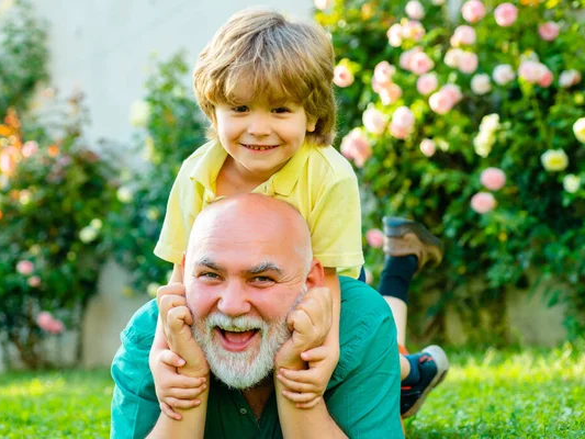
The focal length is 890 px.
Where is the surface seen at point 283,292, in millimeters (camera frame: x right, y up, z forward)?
(-25, -209, 2561)

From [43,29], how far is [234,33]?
6.19 m

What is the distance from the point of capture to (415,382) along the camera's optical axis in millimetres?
3474

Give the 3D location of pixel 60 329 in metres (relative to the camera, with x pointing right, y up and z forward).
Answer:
(-1.95, -0.93, 7.54)

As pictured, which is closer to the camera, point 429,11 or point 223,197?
point 223,197

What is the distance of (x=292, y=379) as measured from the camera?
8.18ft

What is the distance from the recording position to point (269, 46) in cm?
297

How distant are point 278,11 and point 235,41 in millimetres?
318

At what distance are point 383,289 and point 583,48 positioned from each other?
2.20 metres

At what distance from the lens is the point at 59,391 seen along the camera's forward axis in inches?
217

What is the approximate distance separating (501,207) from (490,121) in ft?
1.78

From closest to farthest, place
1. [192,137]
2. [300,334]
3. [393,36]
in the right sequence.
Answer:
[300,334] → [393,36] → [192,137]

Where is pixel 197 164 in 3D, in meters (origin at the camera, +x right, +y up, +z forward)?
(-0.34, 0.20, 3.21)

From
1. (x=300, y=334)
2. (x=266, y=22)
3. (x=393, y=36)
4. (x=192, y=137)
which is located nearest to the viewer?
(x=300, y=334)

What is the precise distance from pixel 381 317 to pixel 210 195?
2.50 feet

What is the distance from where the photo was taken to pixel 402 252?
415 cm

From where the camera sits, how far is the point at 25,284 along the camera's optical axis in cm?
736

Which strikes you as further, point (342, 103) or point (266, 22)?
point (342, 103)

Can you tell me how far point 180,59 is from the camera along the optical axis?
7.24 meters

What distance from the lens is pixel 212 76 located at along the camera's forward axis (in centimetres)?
302

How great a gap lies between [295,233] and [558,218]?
323cm

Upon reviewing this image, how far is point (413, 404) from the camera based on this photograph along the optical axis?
346cm

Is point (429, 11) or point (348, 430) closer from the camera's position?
point (348, 430)
